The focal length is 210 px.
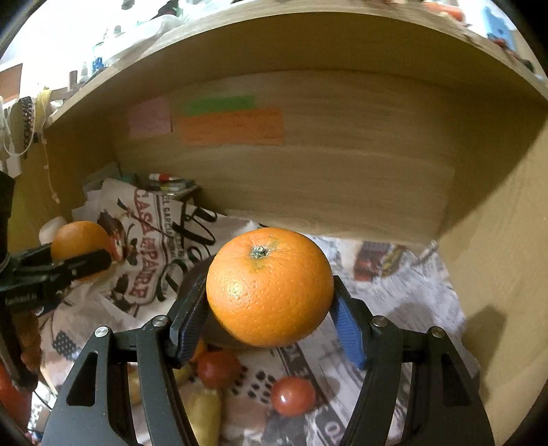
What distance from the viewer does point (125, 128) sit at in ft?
1.310

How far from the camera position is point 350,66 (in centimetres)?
22.8

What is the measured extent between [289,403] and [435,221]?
14.79 inches

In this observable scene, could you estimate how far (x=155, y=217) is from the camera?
1.118ft

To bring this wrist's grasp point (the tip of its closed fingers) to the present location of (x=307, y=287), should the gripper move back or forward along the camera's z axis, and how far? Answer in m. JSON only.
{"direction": "back", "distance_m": 0.046}

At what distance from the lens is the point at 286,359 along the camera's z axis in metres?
0.220

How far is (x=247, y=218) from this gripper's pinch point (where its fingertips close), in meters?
0.272

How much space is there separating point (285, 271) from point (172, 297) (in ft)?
0.954

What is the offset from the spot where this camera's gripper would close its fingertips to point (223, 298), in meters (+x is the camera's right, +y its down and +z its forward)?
(-0.020, -0.006, -0.043)

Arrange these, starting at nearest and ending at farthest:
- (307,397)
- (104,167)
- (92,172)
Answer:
(307,397) → (92,172) → (104,167)

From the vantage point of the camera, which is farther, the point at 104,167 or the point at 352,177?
the point at 104,167

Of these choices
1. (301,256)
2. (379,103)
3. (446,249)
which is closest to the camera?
(301,256)

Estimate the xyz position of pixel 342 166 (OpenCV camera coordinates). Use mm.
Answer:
(123, -100, 325)

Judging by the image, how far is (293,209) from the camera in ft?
1.287

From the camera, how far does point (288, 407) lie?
0.145m

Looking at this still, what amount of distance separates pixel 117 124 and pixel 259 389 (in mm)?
626

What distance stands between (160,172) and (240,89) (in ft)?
0.882

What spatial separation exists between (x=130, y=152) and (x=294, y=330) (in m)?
0.556

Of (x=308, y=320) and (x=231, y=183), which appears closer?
(x=308, y=320)

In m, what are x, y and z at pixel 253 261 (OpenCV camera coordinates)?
(-0.006, 0.015, 0.091)

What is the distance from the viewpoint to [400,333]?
6.1cm

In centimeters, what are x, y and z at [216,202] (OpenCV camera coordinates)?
(-11.0, -5.1, 43.6)

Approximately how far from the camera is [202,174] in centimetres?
41.1

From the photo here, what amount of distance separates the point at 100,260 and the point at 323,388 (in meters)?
0.258

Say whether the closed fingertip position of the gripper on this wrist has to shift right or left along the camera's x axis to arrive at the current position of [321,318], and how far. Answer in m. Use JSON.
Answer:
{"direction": "right", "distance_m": 0.023}

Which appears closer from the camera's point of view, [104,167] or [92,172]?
[92,172]

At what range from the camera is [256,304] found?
0.081 m
